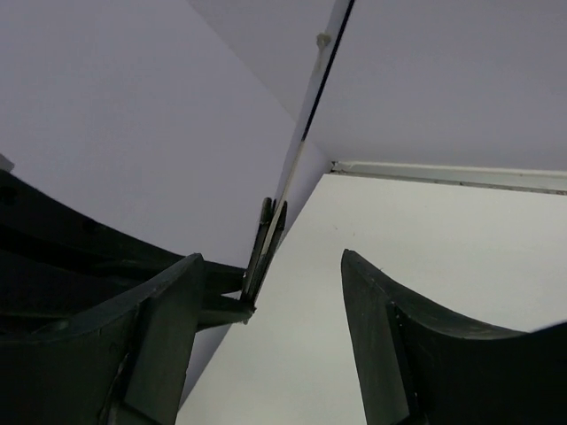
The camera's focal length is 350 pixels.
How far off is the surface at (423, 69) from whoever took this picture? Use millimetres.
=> It's 494 millimetres away.
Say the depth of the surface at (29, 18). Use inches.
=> The camera is 19.5 inches from the surface at (29, 18).
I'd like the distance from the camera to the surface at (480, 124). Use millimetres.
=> About 523 millimetres from the camera.
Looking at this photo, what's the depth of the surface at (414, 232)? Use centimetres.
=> Approximately 60.3 centimetres.
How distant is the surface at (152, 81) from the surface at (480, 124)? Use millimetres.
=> Approximately 542 millimetres.
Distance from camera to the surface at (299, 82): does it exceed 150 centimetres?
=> No.
